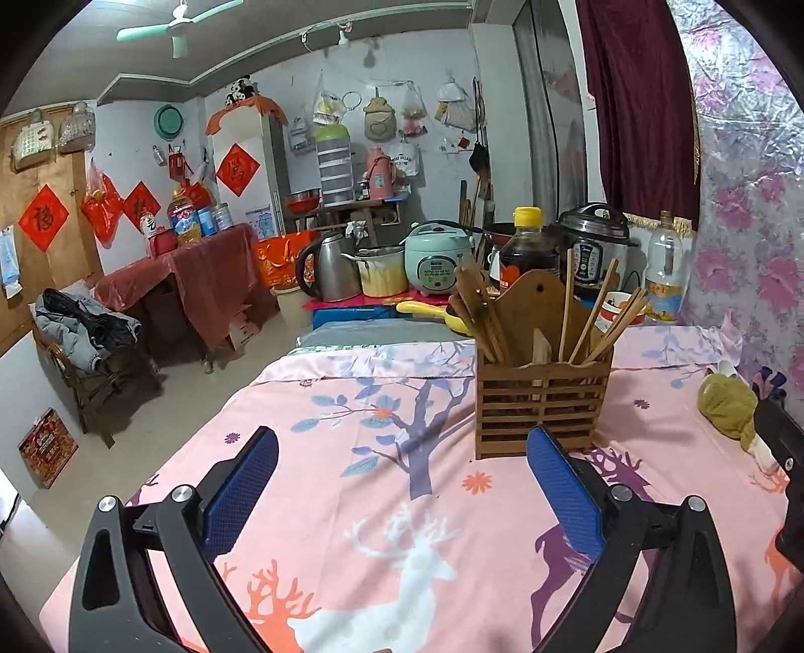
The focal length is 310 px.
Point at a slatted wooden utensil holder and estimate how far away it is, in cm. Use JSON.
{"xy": [520, 395], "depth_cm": 29.5}
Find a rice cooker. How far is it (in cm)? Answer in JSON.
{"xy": [433, 245], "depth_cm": 85.6}
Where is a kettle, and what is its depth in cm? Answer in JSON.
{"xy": [336, 282], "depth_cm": 98.8}
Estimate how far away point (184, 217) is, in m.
1.27
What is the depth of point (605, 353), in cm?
26.3
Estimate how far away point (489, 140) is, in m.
1.77
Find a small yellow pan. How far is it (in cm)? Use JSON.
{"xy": [403, 307], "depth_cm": 79.0}
